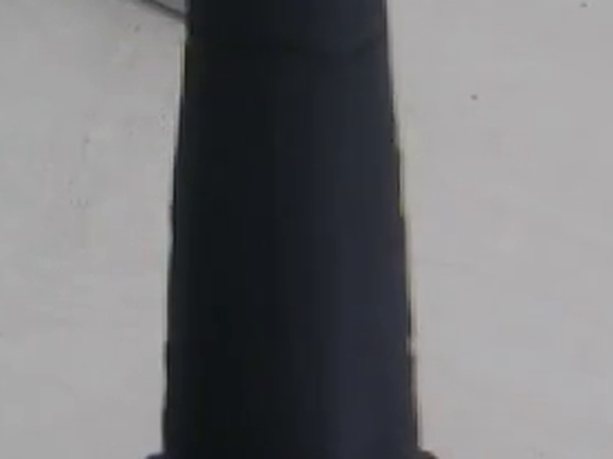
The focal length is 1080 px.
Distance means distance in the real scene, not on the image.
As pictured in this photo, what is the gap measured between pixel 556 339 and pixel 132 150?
0.120 metres

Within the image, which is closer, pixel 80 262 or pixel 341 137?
pixel 341 137

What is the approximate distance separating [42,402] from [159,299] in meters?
0.038

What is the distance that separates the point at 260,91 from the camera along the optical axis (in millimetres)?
92

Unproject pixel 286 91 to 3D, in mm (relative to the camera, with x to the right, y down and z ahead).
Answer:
(-2, -12, 92)

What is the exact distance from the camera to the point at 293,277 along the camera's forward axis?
0.086m

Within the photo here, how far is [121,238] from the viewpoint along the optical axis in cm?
27.9

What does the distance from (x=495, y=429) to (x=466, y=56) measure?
10.0 centimetres

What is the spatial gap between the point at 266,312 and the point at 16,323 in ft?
0.655

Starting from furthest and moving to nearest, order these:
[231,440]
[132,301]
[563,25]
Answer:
1. [563,25]
2. [132,301]
3. [231,440]

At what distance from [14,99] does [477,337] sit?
136 mm

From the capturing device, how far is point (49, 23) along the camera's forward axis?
0.291 meters

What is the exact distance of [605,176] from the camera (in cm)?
29.1

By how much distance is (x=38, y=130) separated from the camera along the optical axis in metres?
0.284

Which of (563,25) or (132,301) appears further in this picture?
(563,25)

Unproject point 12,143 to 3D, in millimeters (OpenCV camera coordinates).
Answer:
(-77, -23, 283)

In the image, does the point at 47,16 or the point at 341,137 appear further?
the point at 47,16

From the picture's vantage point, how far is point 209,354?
8.6cm

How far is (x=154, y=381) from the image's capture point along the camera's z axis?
0.888 feet

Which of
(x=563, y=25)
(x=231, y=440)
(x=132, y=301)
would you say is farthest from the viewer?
(x=563, y=25)

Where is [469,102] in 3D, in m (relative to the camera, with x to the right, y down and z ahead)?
(0.044, -0.034, 0.293)

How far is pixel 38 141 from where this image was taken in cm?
28.3

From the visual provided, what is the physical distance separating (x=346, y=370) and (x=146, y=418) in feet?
0.627
